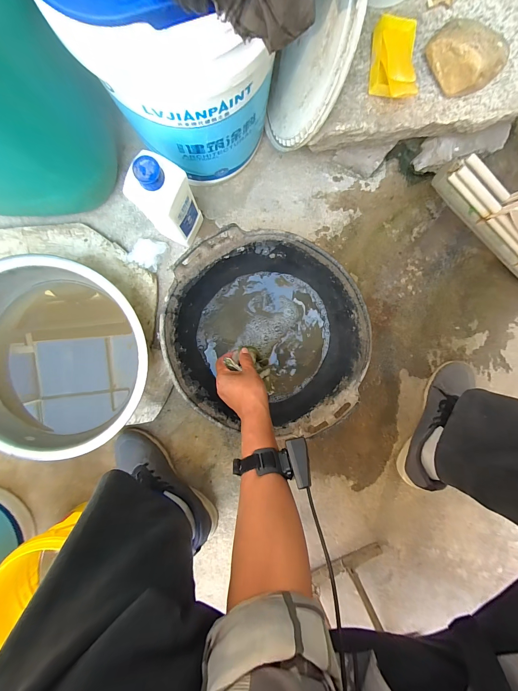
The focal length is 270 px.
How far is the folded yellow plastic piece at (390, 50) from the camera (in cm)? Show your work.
Endpoints: (398, 16), (392, 98)
Physical size ≈ 13.6 cm
Size in pixels = √((398 − 392)² + (98 − 16)²) = 82 px
Distance from the camera = focal length × physical size / size in pixels = 270 × 13.6 / 82 = 44.8 cm
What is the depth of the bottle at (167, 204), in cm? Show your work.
Endpoints: (132, 161), (198, 230)
Physical size ≈ 17.5 cm
Size in pixels = √((198 − 132)² + (230 − 161)²) = 95 px
Distance from the camera = focal length × physical size / size in pixels = 270 × 17.5 / 95 = 49.7 cm
